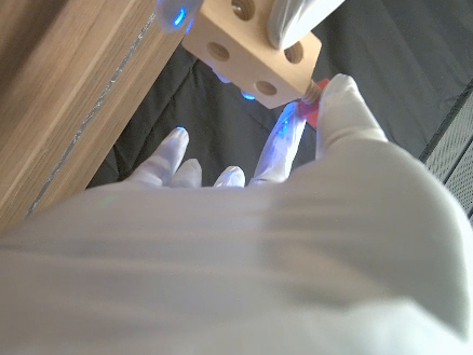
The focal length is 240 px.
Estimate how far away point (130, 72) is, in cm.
37.2
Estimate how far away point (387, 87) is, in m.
0.75
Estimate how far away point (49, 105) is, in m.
0.22
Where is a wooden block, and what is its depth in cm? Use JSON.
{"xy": [226, 40], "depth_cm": 10.4}
